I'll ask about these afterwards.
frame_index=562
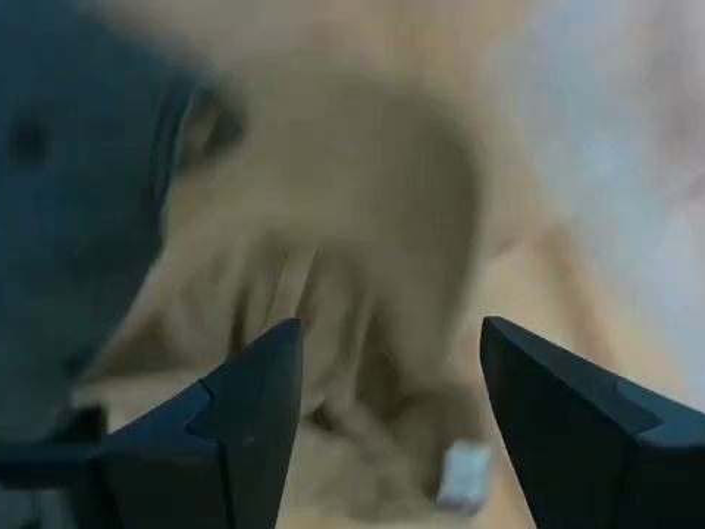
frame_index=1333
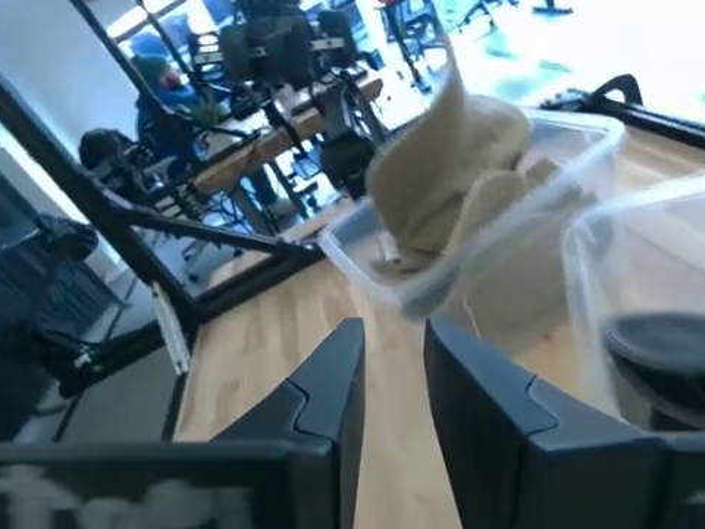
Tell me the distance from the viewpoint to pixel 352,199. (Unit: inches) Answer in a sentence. Pixel 352,199 sits about 30.3 in away.
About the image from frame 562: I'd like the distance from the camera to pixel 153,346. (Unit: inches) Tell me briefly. Depth: 9.6 in.
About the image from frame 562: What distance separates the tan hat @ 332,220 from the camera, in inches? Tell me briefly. 10.3 in, roughly.
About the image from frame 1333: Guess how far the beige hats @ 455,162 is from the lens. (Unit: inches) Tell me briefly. Depth: 15.9 in.
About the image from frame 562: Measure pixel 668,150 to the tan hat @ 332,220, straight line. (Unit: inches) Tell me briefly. 7.6 in
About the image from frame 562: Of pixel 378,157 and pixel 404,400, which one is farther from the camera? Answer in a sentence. Pixel 404,400 is the farther one.
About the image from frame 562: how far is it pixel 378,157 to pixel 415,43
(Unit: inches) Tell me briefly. roughly 2.4 in
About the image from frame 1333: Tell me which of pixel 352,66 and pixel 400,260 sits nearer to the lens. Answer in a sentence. I'd say pixel 400,260.
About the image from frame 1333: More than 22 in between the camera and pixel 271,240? yes
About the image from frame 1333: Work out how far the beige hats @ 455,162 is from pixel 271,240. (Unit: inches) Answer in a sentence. That's roughly 16.9 in.
